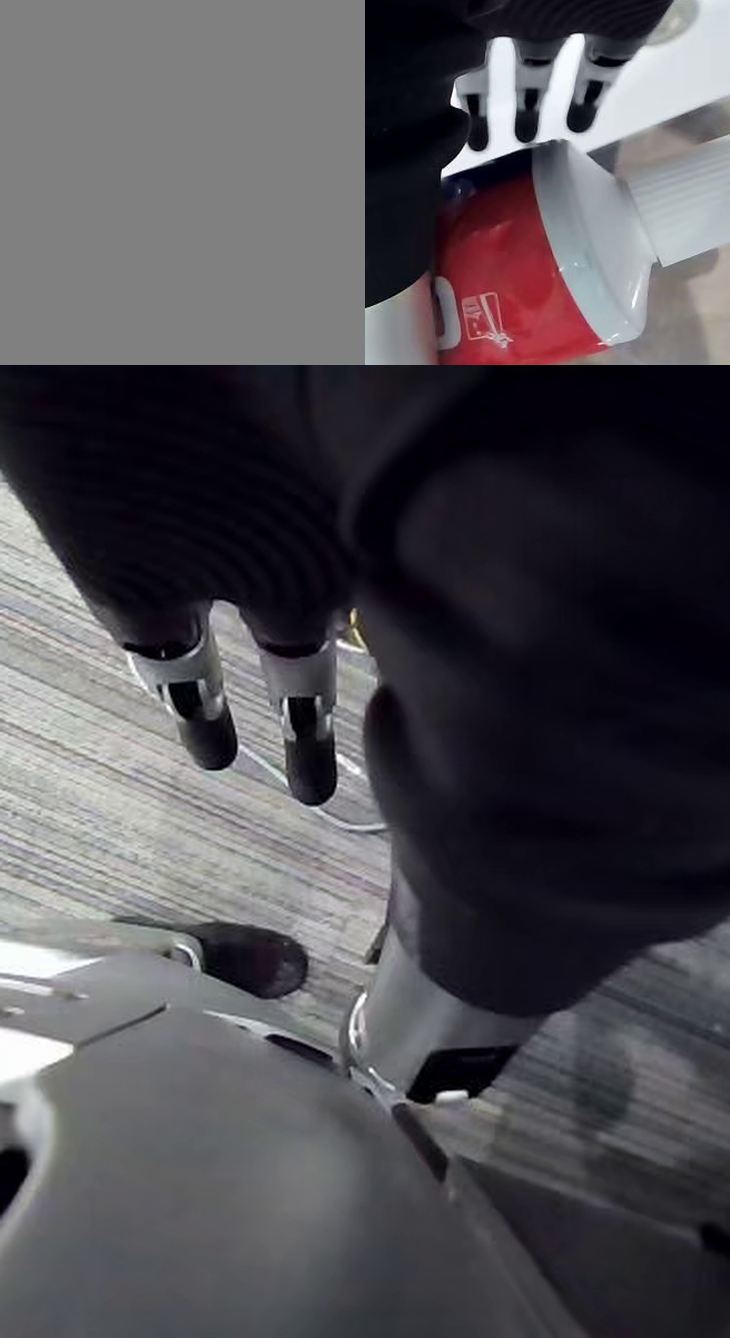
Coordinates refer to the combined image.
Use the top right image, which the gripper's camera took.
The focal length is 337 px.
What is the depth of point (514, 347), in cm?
9.6
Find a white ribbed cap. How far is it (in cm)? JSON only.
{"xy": [704, 196], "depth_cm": 10.3}
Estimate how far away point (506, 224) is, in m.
0.098
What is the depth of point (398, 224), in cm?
7.0
